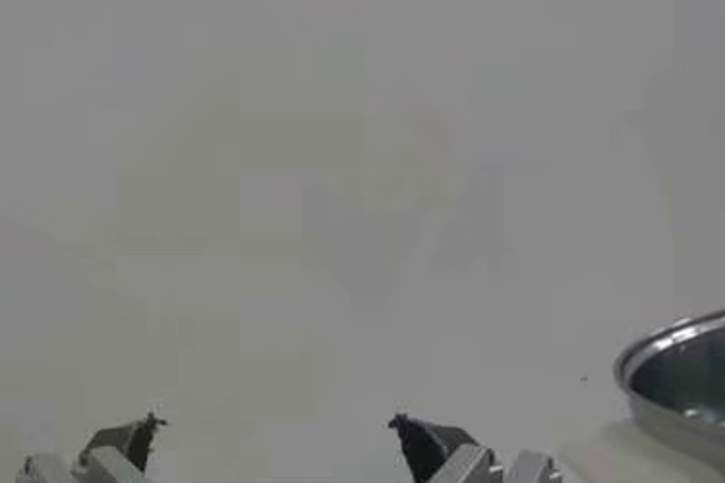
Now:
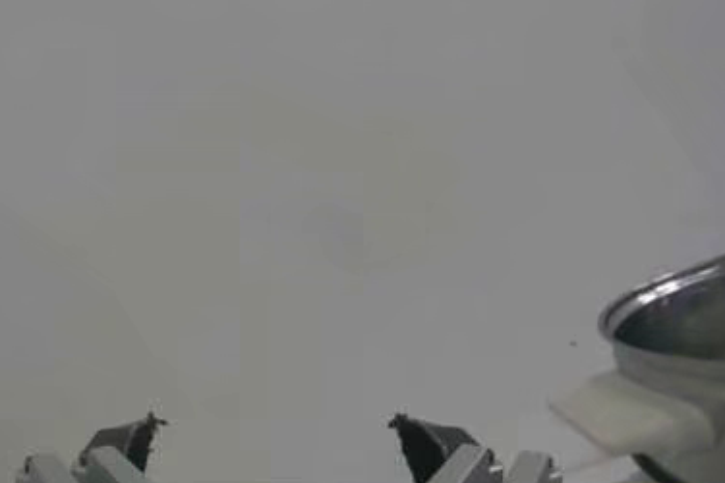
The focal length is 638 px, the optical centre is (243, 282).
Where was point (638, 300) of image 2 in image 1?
[654, 346]
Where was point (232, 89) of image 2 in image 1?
[250, 110]
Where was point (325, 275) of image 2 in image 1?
[336, 299]
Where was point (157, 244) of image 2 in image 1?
[169, 261]
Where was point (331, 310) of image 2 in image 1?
[341, 334]
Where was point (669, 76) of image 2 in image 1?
[692, 112]
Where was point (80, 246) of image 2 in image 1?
[91, 260]
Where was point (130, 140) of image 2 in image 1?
[146, 156]
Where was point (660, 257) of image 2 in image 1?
[675, 294]
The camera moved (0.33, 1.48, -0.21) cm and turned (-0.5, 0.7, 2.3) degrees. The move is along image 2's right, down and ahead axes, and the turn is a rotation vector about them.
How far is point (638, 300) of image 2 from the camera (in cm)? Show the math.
Match in image 1: (654, 346)
Lens distortion: small
Corrected for the turn = (654, 346) rotated by (0.5, -0.7, -2.3) degrees = (645, 324)
Parallax in y = 324 - 300 = 24 px
Pixels from centre = 324 - 282 = 42 px
Depth = (focal length · move down - pixels from centre · move ahead) / parallax = (638 · 1.48 - 42 · (-0.21)) / 24 = (944.24 - (-8.82)) / 24 = 953.06 / 24 = 39.7 cm
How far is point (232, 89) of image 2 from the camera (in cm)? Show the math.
Match in image 1: (250, 110)
Lens distortion: small
Corrected for the turn = (250, 110) rotated by (0.5, -0.7, -2.3) degrees = (235, 104)
Parallax in y = 104 - 89 = 15 px
Pixels from centre = 104 - 282 = -178 px
Depth = (focal length · move down - pixels from centre · move ahead) / parallax = (638 · 1.48 - (-178) · (-0.21)) / 15 = (944.24 - 37.38) / 15 = 906.86 / 15 = 60.5 cm
